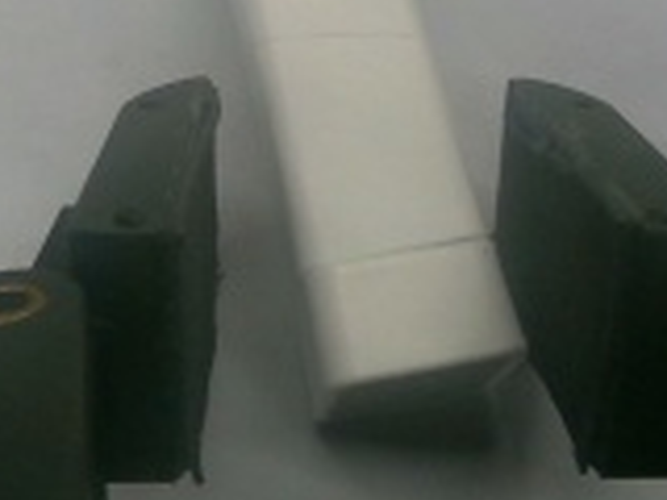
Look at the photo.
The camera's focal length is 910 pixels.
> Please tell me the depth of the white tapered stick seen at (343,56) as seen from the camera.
Its depth is about 97 mm.
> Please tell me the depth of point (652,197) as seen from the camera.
Its depth is about 74 mm.
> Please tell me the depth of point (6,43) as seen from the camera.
Its depth is about 117 mm.
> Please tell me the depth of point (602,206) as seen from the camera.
Its depth is about 73 mm.
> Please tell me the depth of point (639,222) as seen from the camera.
Its depth is about 71 mm.
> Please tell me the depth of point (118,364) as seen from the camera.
Its depth is about 72 mm.
